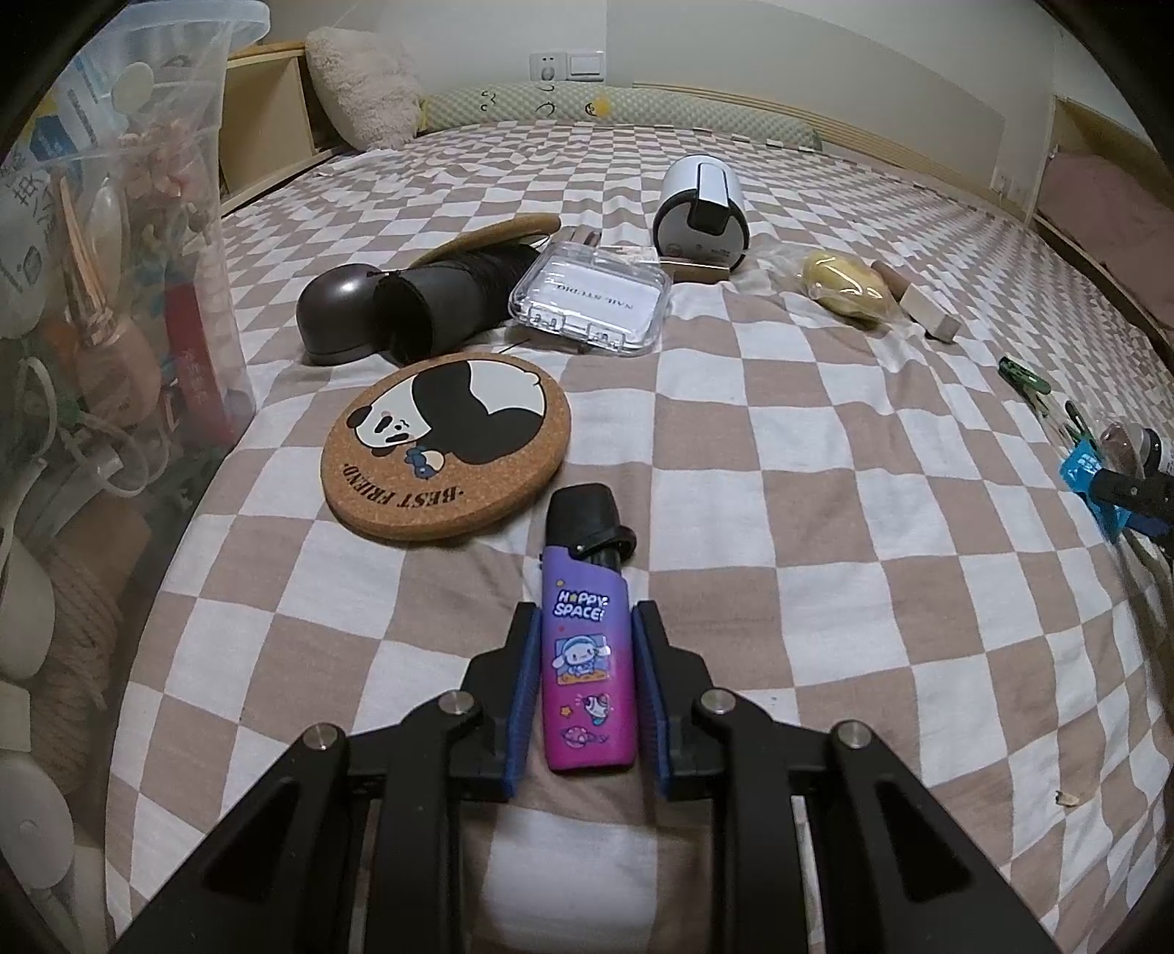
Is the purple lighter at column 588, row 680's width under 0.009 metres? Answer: No.
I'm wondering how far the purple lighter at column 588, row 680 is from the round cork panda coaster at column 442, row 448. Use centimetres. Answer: 9.0 centimetres.
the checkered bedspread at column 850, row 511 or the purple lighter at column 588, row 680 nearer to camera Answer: The purple lighter.
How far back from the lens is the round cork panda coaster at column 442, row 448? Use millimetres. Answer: 147 millimetres.
